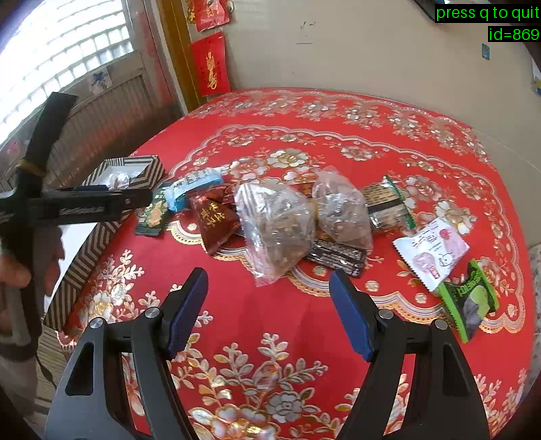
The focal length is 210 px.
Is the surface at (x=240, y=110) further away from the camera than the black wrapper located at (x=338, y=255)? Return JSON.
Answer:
{"answer": true}
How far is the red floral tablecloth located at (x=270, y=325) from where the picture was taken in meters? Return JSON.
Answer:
{"answer_m": 0.151}
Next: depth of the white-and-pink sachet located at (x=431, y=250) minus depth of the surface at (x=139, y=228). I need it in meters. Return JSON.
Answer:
{"answer_m": -0.092}
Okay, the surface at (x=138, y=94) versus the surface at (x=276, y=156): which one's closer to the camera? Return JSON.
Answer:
{"answer": "surface at (x=276, y=156)"}
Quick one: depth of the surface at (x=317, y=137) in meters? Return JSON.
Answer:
{"answer_m": 0.323}
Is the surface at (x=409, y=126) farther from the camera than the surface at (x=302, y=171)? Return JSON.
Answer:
{"answer": true}
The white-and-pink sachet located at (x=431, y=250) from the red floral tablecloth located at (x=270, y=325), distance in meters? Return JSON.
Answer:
{"answer_m": 0.158}
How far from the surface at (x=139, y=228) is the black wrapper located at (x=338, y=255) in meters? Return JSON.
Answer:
{"answer_m": 0.242}
